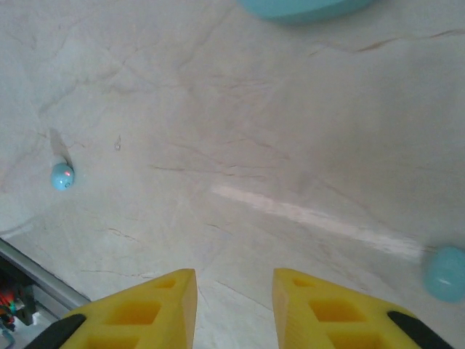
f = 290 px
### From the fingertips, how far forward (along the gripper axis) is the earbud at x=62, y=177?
0.130m

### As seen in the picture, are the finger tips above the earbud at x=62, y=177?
nope

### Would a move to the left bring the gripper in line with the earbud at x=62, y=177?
yep

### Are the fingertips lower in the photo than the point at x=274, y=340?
nope

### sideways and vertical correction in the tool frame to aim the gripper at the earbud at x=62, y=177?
left 0.132m, then down 0.027m

